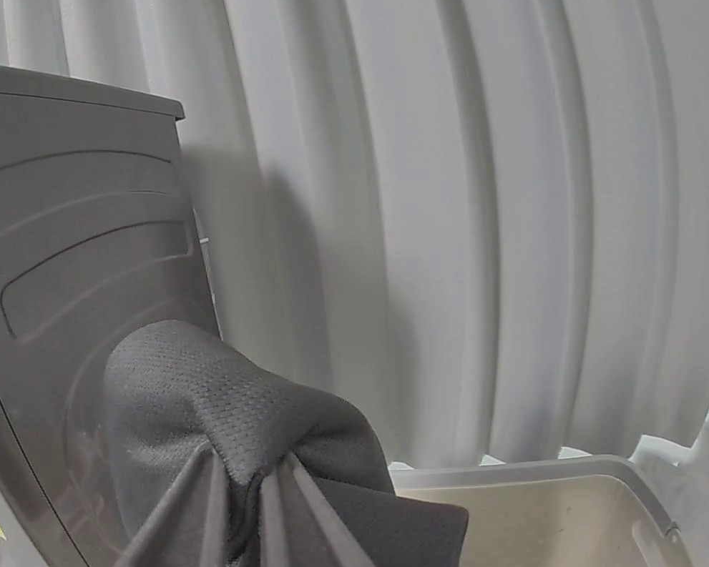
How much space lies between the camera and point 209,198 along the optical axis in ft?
1.989

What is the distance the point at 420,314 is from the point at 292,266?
0.835 feet

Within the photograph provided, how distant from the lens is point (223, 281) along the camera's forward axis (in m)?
0.645

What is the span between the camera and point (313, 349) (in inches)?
28.24

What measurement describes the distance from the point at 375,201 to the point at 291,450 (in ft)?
2.049

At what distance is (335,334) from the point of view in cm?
67.4

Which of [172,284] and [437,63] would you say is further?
[437,63]

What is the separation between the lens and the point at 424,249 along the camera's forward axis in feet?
2.209

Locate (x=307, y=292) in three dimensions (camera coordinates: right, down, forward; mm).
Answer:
(-83, 16, 680)

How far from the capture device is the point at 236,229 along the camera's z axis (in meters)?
0.649

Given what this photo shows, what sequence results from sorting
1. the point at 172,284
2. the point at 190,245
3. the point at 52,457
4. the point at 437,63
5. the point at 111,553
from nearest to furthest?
1. the point at 52,457
2. the point at 111,553
3. the point at 172,284
4. the point at 190,245
5. the point at 437,63

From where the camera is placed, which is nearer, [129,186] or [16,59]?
[129,186]

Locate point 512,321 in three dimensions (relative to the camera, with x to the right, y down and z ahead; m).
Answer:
(0.298, 0.072, 0.710)

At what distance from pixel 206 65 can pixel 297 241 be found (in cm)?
36.3

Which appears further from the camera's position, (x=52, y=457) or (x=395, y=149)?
(x=395, y=149)

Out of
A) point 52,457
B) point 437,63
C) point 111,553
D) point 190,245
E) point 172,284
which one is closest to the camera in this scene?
point 52,457

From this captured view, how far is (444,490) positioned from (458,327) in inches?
12.10

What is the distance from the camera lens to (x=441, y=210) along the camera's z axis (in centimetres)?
62.9

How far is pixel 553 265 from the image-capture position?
2.101 ft

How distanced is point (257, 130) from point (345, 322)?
0.388 meters

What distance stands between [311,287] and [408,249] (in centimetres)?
18.7

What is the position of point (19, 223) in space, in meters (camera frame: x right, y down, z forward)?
(-0.243, -0.041, 0.197)

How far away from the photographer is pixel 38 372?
8.29 inches
